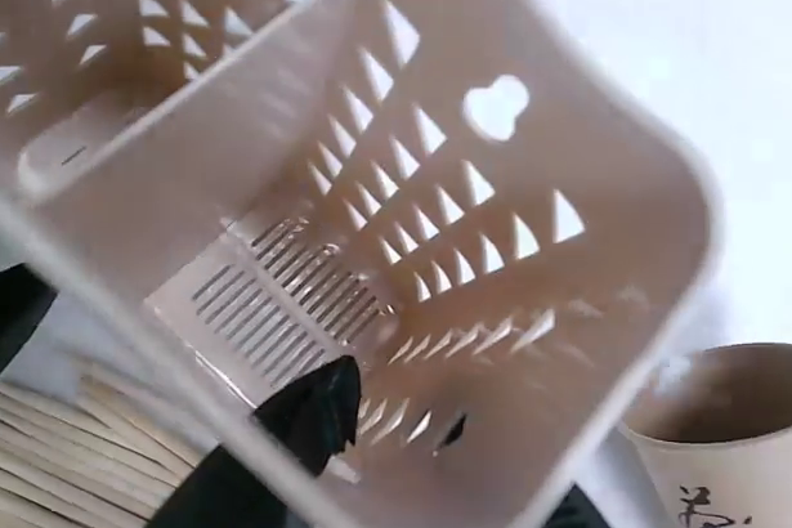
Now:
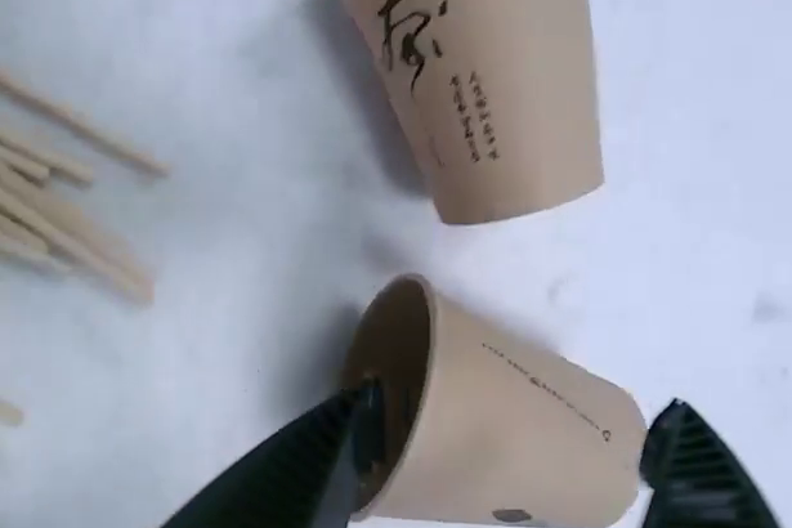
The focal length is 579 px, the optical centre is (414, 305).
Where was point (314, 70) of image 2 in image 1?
[606, 461]
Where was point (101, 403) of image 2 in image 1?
out of view
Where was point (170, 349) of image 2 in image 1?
out of view
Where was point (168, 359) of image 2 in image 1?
out of view
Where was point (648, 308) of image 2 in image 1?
out of view
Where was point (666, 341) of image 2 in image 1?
out of view
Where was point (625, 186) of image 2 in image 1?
out of view
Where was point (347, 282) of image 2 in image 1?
out of view
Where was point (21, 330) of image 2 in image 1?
out of view
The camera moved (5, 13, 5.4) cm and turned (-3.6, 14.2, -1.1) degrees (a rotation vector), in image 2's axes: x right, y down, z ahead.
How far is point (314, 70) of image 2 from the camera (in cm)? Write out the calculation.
In image 1: (606, 461)
Lens distortion: small
Corrected for the turn = (606, 461) rotated by (3.6, -14.2, 1.1) degrees = (452, 418)
Shift in y = 418 - 70 = 348 px
Pixels from centre = 418 - 305 = 113 px
Depth = (focal length · move down - pixels from centre · move ahead) / shift = (579 · 13 - 113 · 5.4) / 348 = (7527 - 610.2) / 348 = 6916.8 / 348 = 19.9 cm
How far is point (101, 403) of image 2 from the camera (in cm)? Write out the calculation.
In image 1: out of view, so can't triangulate
Depth by eye ≈ 19.8 cm
